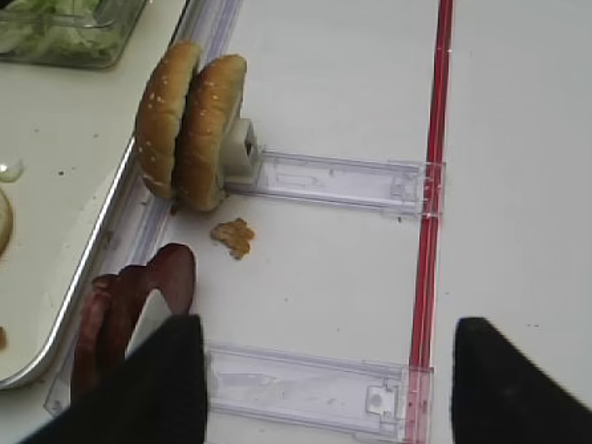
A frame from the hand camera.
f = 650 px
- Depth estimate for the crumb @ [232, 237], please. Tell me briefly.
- 0.39 m from the camera.
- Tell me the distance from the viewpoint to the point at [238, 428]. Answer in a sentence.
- It's about 0.33 m away.
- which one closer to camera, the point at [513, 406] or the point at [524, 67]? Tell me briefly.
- The point at [513, 406], by the look of it.
